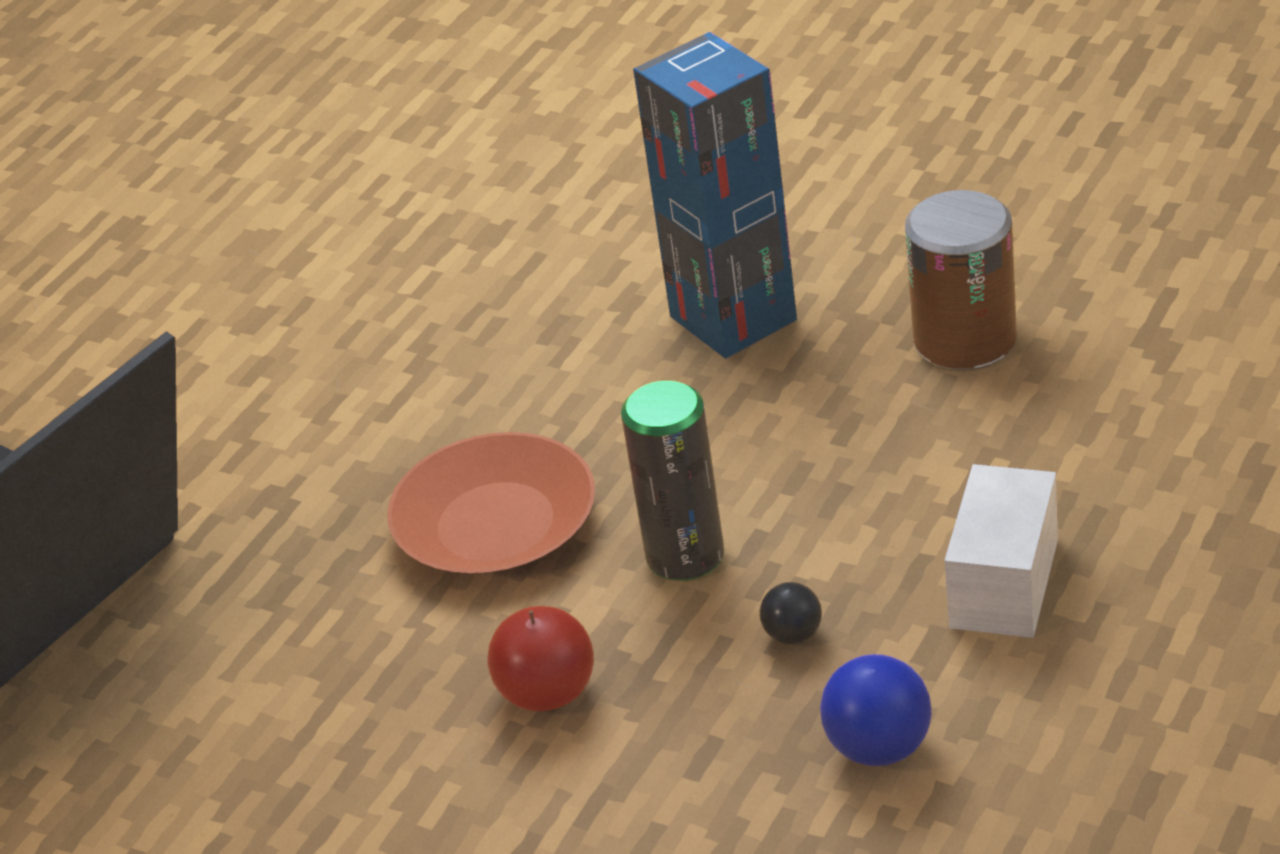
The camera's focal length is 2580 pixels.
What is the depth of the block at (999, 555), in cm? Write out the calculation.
Physical size ~ 10.8 cm
Edge pixels: (991, 632), (1010, 468)
Size in pixels = sqrt((1010 - 991)**2 + (632 - 468)**2) = 165 px
Depth = focal length * physical size / size in pixels = 2580 * 10.8 / 165 = 168.9 cm
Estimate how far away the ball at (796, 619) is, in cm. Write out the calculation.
Physical size ~ 3.9 cm
Edge pixels: (768, 591), (812, 635)
Size in pixels = sqrt((812 - 768)**2 + (635 - 591)**2) = 62 px
Depth = focal length * physical size / size in pixels = 2580 * 3.9 / 62 = 162.3 cm
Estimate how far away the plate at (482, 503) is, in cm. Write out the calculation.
Physical size ~ 14.2 cm
Edge pixels: (388, 519), (594, 485)
Size in pixels = sqrt((594 - 388)**2 + (519 - 485)**2) = 209 px
Depth = focal length * physical size / size in pixels = 2580 * 14.2 / 209 = 175.3 cm
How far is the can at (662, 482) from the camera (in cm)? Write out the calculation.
Physical size ~ 5.2 cm
Edge pixels: (633, 487), (713, 474)
Size in pixels = sqrt((713 - 633)**2 + (487 - 474)**2) = 81 px
Depth = focal length * physical size / size in pixels = 2580 * 5.2 / 81 = 165.6 cm
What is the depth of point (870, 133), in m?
2.079
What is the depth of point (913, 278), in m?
1.806
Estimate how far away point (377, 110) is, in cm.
220.0
